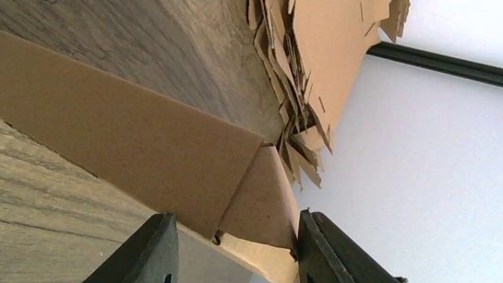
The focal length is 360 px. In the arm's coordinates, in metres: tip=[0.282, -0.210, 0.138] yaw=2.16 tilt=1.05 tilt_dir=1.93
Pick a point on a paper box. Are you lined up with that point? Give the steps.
Paper box: pixel (187, 163)
Where the gripper would land, going straight down: (237, 233)
Offset right in the image: about 0.006 m (measured in the arm's xy plane; from this camera angle, the point appears left of the landing spot)
Offset up in the image: about 0.011 m
Image right, in the arm's axes = (cos(yaw), sin(yaw)) = (cos(2.16), sin(2.16)) = (-0.556, 0.831)
Image up, in the arm's axes = (-sin(yaw), cos(yaw)) = (-0.831, -0.556)
Move = offset right * image right + offset up * image up = 0.006 * (-0.556, 0.831) + 0.011 * (-0.831, -0.556) = (-0.012, -0.001) m
Target = tip + move = (0.282, -0.210) + (-0.012, -0.001) = (0.270, -0.211) m
Distance to move = sqrt((-0.012)^2 + (-0.001)^2) = 0.012 m
Lined up (within 0.02 m)? 0.012 < 0.02, so yes
